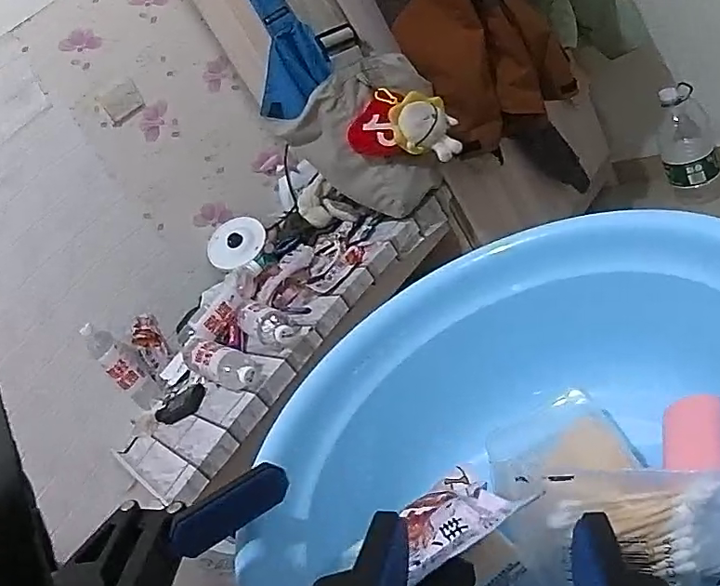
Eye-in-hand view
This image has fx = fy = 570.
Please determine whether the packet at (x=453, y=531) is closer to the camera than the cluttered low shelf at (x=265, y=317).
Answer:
yes
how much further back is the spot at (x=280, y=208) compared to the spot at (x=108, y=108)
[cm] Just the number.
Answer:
25.8
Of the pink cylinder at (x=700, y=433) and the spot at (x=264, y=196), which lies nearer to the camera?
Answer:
pink cylinder at (x=700, y=433)
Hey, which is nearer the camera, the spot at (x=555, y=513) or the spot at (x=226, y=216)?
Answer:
spot at (x=555, y=513)
